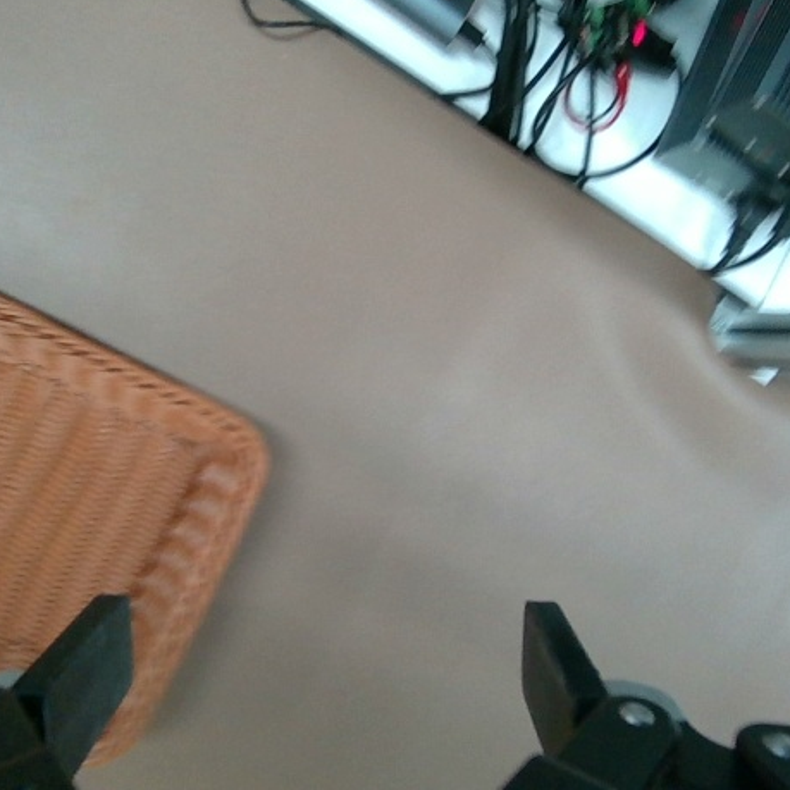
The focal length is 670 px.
* **L/R offset from the gripper to the brown wicker basket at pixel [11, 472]:** Left by 233 millimetres.
* **the brown wicker basket forward offset from fingertips along the approach axis:** 282 millimetres.
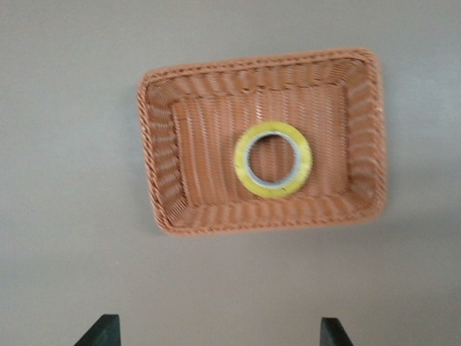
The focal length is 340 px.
* **L/R offset from the gripper to the brown wicker basket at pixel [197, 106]:** Left by 61 millimetres.
* **the brown wicker basket forward offset from fingertips along the approach axis:** 395 millimetres.
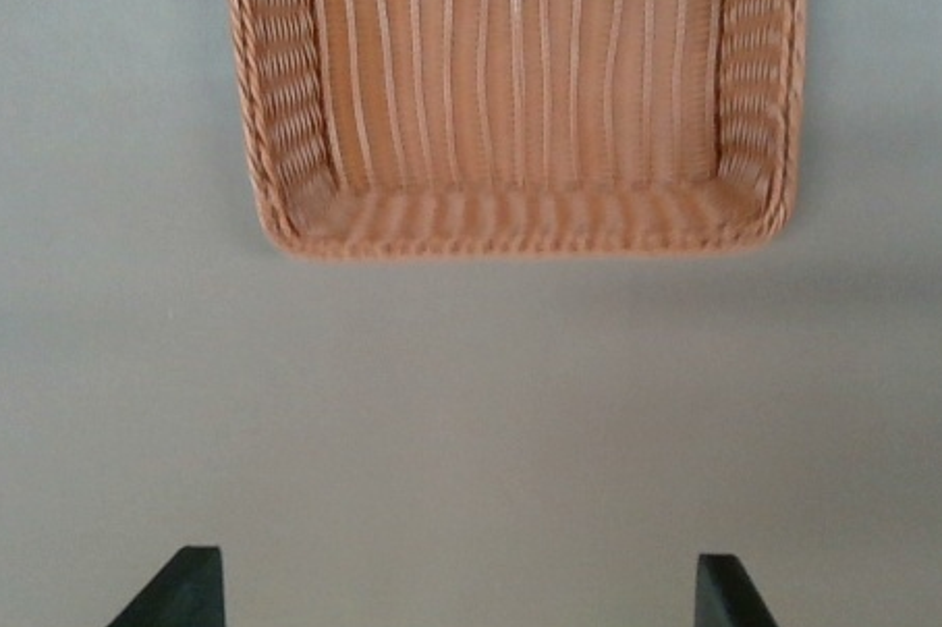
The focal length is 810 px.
* **L/R offset from the gripper to the brown wicker basket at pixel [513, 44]:** Right by 10 millimetres.
* **the brown wicker basket forward offset from fingertips along the approach axis:** 395 millimetres.
